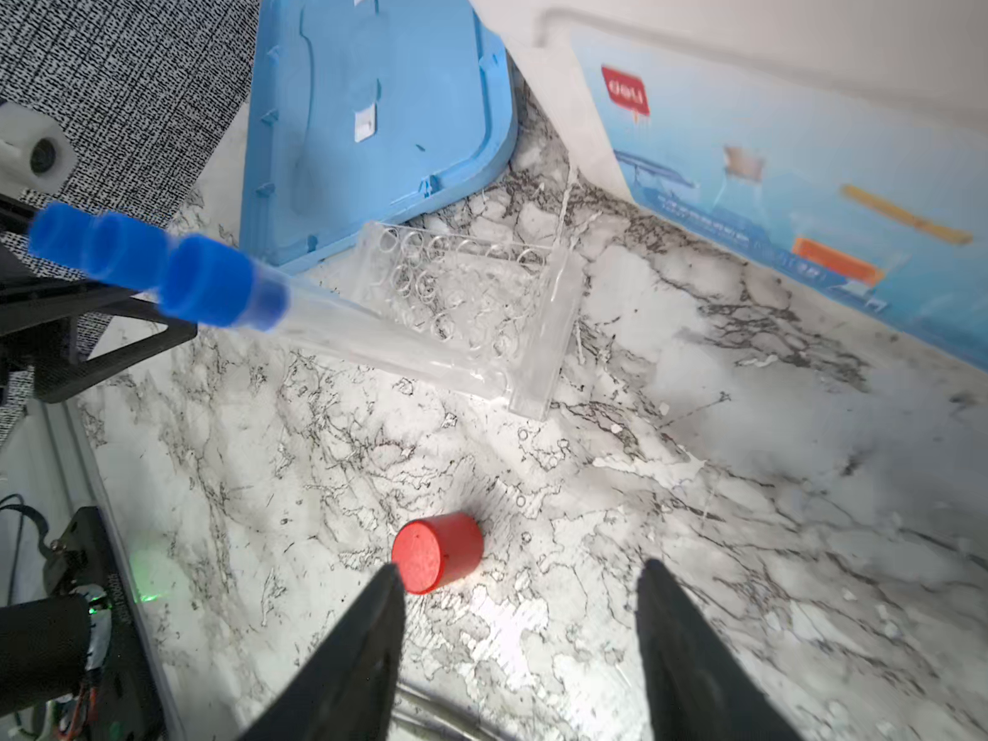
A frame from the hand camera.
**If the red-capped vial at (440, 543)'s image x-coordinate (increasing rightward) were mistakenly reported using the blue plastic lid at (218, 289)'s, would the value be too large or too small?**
Too small.

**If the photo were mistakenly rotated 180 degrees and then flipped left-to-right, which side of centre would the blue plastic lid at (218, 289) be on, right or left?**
Left.

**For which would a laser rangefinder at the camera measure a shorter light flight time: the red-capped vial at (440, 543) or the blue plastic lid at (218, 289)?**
The blue plastic lid.

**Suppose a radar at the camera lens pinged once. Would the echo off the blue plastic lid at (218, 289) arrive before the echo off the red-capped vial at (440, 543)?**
Yes.

